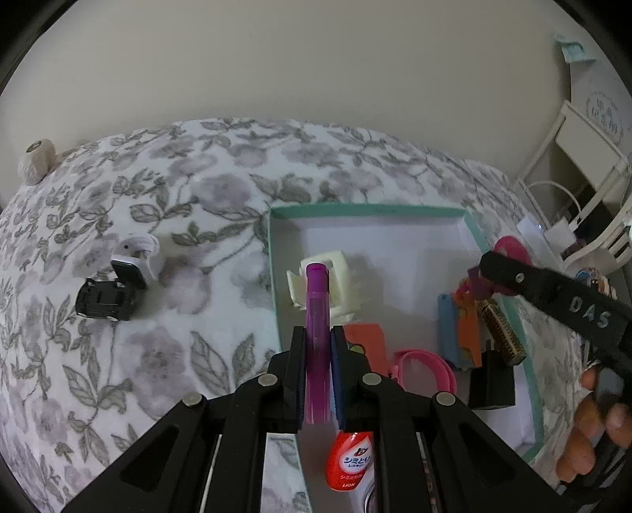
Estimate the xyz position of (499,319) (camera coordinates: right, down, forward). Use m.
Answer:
(0.174, 0.045, 0.178)

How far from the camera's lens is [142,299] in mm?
174

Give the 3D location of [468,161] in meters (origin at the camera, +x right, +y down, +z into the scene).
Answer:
(0.315, -0.227, 0.390)

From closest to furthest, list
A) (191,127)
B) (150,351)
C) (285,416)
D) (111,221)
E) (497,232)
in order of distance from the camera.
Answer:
(285,416), (150,351), (111,221), (497,232), (191,127)

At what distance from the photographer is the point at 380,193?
0.277 meters

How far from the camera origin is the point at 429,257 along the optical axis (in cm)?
23.5

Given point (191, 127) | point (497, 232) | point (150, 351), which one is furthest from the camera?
point (191, 127)

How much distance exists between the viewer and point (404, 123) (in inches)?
14.39

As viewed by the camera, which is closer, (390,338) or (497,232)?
(390,338)

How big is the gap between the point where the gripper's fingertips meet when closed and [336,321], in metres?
0.041

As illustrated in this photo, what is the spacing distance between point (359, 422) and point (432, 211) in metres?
0.242

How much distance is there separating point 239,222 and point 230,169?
0.297 feet

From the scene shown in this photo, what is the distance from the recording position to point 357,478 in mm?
111

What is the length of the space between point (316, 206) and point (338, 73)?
279 mm

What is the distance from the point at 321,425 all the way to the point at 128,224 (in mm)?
274

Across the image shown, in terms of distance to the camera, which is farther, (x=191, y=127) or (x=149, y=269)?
(x=191, y=127)

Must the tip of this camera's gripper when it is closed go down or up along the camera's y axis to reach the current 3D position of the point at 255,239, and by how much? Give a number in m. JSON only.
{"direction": "up", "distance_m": 0.064}

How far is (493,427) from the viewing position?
14.7 cm

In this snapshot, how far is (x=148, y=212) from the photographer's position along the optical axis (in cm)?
22.1

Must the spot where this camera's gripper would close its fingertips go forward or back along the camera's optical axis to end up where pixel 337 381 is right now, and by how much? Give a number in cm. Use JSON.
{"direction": "back", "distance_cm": 4.9}

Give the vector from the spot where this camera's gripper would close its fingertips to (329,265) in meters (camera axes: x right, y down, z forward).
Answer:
(0.011, -0.039, 0.053)

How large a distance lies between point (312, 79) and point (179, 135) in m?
0.235

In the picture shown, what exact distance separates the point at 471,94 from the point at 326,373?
1.673 ft

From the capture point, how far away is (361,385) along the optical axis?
7.3 cm

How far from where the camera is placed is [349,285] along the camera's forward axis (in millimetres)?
171

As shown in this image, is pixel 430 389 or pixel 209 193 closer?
pixel 430 389

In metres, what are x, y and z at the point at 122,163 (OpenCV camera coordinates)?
(-0.304, -0.171, 0.263)
